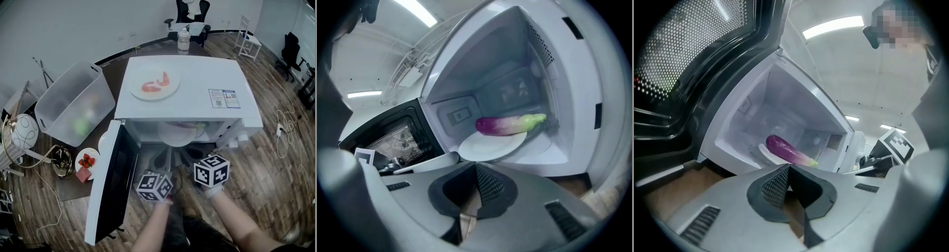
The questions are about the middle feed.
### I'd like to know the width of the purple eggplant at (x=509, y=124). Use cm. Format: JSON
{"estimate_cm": 3.7}

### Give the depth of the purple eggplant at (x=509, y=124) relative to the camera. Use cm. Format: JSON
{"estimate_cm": 14.2}

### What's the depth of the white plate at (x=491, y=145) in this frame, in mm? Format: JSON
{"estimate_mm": 147}

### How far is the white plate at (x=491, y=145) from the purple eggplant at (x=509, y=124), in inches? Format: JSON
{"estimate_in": 2.2}

